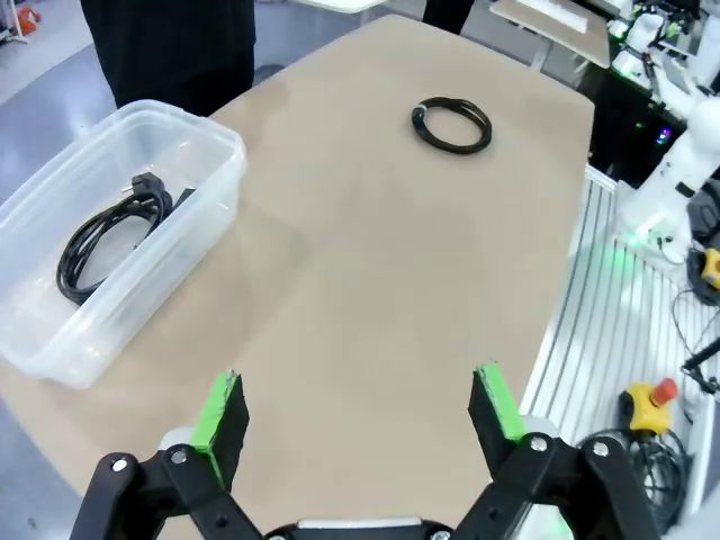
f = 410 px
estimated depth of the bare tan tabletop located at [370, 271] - 48.2cm
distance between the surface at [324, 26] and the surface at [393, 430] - 305.0cm
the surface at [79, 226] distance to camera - 44.5cm
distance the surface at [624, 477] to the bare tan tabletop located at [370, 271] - 41.4cm
